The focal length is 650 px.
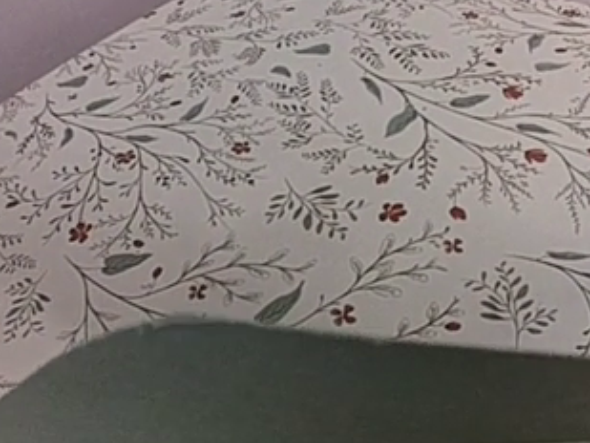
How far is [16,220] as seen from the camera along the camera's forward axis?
1.468 feet

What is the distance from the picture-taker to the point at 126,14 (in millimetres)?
697

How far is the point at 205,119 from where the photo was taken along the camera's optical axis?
491 millimetres

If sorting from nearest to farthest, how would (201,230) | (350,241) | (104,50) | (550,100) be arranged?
(350,241)
(201,230)
(550,100)
(104,50)

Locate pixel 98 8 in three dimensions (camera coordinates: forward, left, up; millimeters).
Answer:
(668, 221, 227)

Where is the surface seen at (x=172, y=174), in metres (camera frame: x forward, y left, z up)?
(0.452, 0.086, 0.032)

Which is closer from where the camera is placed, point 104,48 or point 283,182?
point 283,182

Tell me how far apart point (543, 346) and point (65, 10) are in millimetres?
574

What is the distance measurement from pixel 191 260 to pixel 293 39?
25.7 cm

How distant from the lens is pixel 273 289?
36.2cm

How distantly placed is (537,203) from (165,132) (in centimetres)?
27.8

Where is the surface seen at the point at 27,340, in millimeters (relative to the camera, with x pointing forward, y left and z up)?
(366, 162, -70)

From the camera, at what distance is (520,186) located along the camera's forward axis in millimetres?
386

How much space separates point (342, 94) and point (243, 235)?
5.96 inches

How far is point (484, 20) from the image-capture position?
538 mm

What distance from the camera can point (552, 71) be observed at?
46.9cm

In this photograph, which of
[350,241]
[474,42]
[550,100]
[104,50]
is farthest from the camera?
[104,50]

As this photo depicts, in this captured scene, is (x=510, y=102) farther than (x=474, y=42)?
No

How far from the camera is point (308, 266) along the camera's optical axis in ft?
1.215

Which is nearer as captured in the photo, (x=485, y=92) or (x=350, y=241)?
(x=350, y=241)

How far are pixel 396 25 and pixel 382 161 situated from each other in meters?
0.187

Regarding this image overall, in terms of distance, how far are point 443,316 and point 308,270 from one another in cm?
8.2

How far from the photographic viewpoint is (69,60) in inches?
24.02
